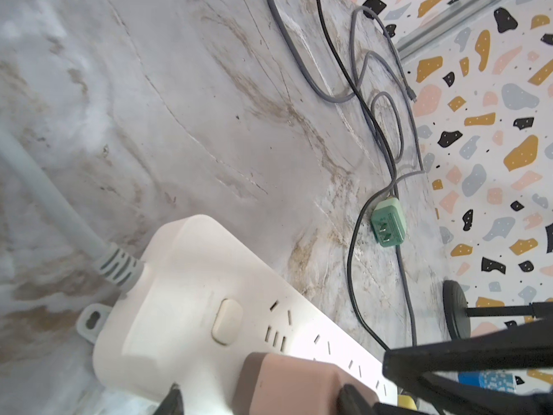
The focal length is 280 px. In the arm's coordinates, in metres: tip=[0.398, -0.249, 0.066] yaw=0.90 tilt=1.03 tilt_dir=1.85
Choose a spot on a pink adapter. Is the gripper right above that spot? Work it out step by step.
Pink adapter: at (292, 399)
Where the gripper would land: (213, 392)
Error right in the image ~ 0.013 m
Error up in the image ~ 0.000 m
Image right, in the arm's axes = (cos(yaw), sin(yaw)) = (cos(0.90), sin(0.90)) = (0.622, 0.783)
Image up, in the arm's axes = (-sin(yaw), cos(yaw)) = (-0.783, 0.622)
Move = error right * image right + error up * image up = 0.013 * (0.622, 0.783) + 0.000 * (-0.783, 0.622) = (0.008, 0.010) m
New position = tip + move = (0.398, -0.249) + (0.008, 0.010) = (0.406, -0.239) m
Distance to move = sqrt(0.008**2 + 0.010**2) = 0.013 m
Lined up (within 0.02 m)? 0.013 < 0.02, so yes
